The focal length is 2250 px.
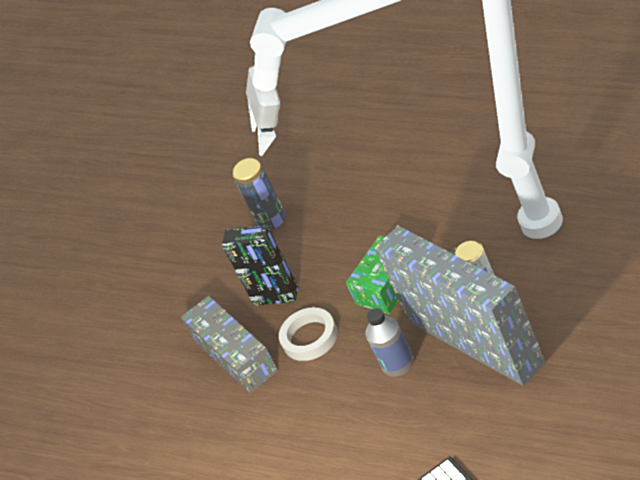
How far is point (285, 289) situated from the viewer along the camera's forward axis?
165.02 inches

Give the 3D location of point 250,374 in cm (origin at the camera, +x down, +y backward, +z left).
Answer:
(24.4, -407.4, 12.6)

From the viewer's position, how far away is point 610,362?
387.3 cm

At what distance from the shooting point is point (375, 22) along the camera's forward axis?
468.1 centimetres

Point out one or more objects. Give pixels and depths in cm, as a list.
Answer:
- box (461, 304): 383.8 cm
- bottle (388, 343): 394.8 cm

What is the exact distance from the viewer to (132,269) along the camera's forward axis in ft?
14.499

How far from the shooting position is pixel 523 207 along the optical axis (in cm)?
409.6

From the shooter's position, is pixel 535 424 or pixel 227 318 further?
pixel 227 318

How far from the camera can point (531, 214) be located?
4095 mm

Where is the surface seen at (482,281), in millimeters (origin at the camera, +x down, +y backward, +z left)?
(70, -3806, -275)

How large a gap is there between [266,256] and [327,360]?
0.223m

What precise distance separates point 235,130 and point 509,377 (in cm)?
96.2

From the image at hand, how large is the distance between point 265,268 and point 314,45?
2.346 feet

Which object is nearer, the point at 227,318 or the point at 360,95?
the point at 227,318

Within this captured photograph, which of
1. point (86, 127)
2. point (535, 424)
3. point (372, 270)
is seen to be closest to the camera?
point (535, 424)

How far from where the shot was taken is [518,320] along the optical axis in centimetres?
381.9

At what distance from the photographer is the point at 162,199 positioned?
4528mm

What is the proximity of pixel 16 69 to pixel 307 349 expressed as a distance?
4.055ft
